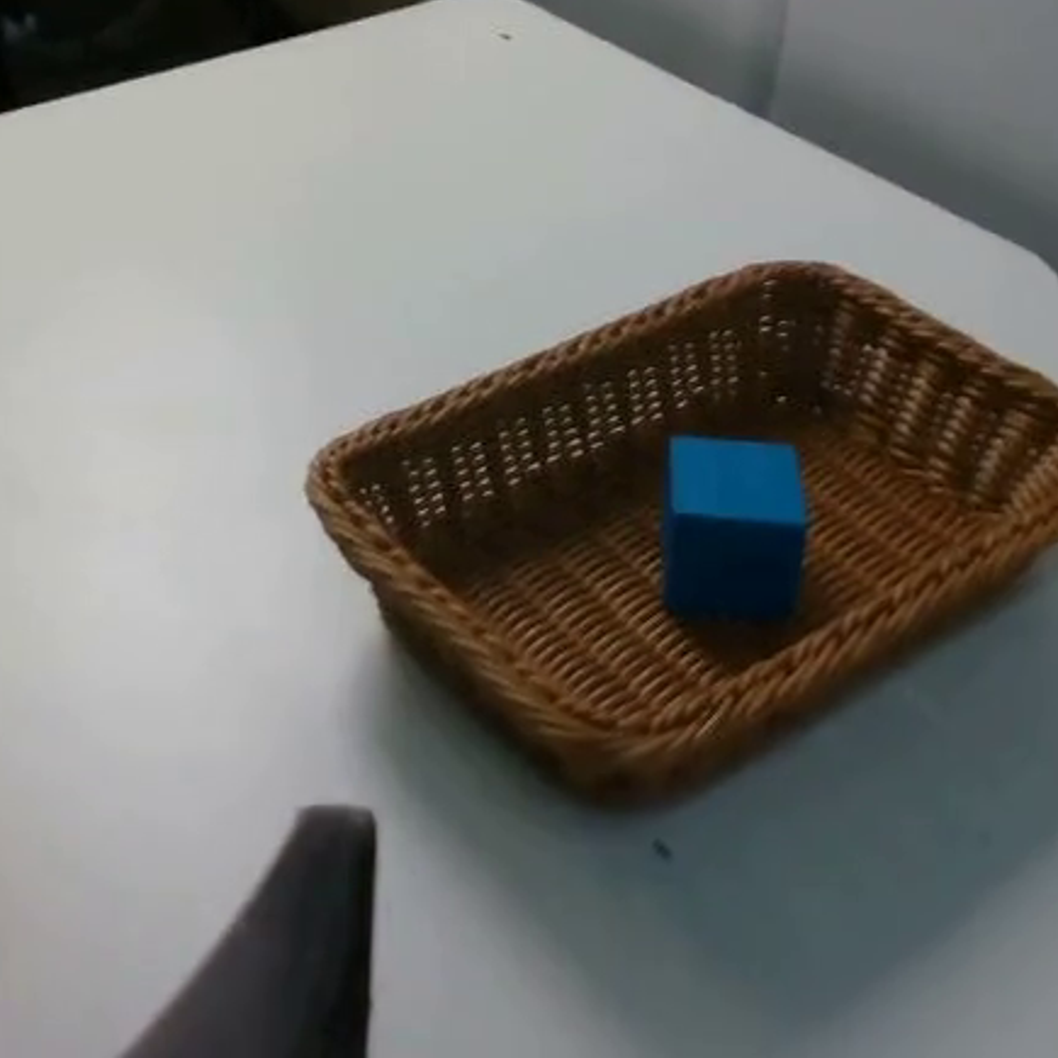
The true width of the blue cube is 5.3 cm.
The distance from the camera to the basket is 62.8 cm.
The distance from the blue cube at (735, 516) to the basket at (492, 509) is 11.3 cm.
